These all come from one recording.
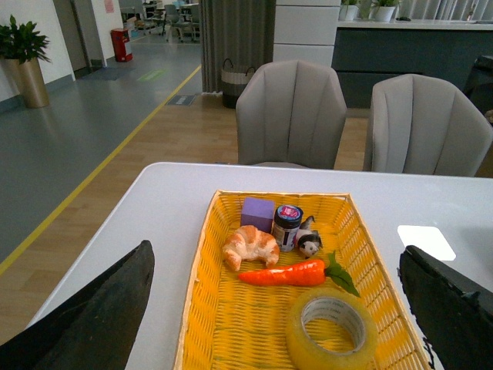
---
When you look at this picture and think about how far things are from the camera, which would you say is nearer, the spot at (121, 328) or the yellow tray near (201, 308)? The spot at (121, 328)
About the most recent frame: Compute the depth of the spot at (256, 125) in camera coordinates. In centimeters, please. Approx. 130.3 cm
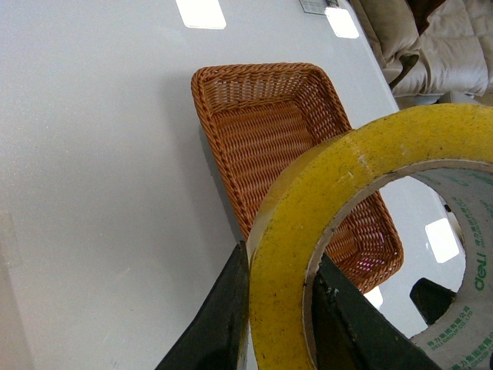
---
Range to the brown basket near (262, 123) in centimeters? Approx. 46.1 cm
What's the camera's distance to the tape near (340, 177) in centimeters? Approx. 8.3 cm
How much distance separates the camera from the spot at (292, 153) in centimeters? Approx. 46.6 cm
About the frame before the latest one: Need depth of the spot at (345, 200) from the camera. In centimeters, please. Approx. 60.9 cm
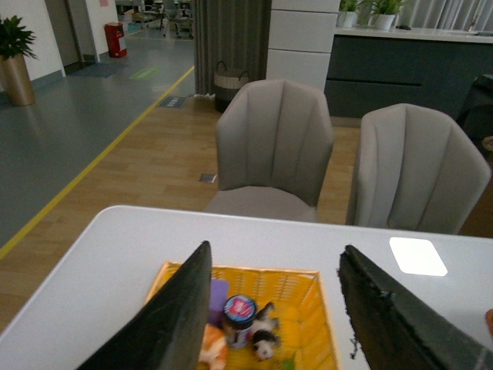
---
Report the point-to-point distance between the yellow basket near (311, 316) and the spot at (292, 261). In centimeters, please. Approx. 15.9 cm
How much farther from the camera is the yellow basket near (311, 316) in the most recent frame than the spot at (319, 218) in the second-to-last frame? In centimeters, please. 39.9 cm
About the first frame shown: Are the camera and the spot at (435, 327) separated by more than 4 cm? Yes
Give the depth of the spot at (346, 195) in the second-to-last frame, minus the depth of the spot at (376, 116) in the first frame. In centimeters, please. -98.9 cm
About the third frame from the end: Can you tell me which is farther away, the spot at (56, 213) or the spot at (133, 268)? The spot at (56, 213)
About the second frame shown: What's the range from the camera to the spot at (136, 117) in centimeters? Approx. 40.5 cm
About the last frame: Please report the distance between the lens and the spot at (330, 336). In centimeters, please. Approx. 42.2 cm
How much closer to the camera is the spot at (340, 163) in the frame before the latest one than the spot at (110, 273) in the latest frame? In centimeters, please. 51.4 cm
